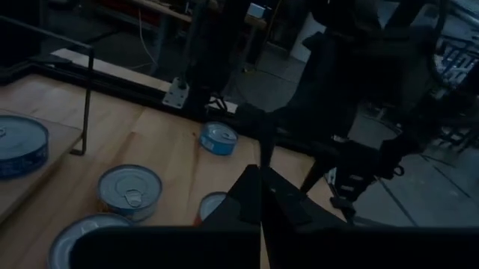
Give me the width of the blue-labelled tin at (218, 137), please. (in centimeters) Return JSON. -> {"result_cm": 7.9}
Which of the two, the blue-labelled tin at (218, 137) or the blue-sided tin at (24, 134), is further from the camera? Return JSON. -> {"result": "blue-labelled tin"}
